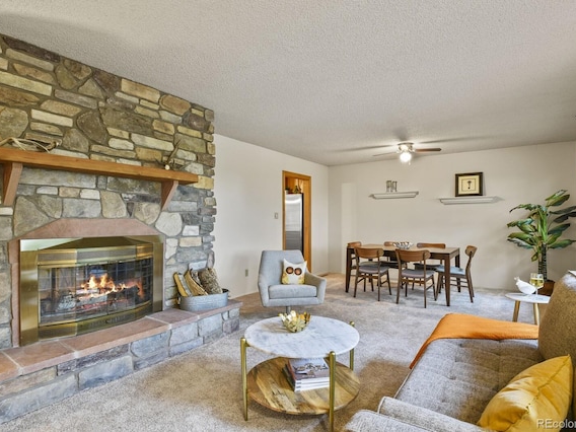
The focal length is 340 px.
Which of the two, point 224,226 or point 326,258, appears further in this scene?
point 326,258

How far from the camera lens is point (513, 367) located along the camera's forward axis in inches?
70.6

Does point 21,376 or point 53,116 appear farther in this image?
point 53,116

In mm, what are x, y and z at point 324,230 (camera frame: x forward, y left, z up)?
(7382, -763, -315)

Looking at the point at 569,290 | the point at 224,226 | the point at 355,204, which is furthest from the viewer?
the point at 355,204

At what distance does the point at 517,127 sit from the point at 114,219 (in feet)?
15.9

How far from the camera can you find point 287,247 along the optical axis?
6.52 metres

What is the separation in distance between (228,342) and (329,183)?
4935 millimetres

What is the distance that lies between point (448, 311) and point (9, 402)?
4413 mm

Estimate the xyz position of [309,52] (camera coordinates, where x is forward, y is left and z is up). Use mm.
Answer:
(2502, -156, 1188)

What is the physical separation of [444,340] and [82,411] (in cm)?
228

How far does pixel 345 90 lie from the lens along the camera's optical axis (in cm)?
323

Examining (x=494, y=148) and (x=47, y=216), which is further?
(x=494, y=148)

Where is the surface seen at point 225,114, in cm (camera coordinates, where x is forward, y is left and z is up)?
(389, 71, 116)

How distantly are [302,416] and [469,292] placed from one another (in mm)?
4068

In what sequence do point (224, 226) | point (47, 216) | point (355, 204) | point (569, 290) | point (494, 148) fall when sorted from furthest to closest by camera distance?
point (355, 204) → point (494, 148) → point (224, 226) → point (47, 216) → point (569, 290)

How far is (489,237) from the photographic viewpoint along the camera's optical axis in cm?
591

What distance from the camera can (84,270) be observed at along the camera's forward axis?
268 centimetres

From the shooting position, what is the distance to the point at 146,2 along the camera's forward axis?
1.92 m

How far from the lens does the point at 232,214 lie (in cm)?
504

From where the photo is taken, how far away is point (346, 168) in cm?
731

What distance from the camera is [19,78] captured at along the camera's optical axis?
2.33 meters

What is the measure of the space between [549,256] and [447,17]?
4955mm
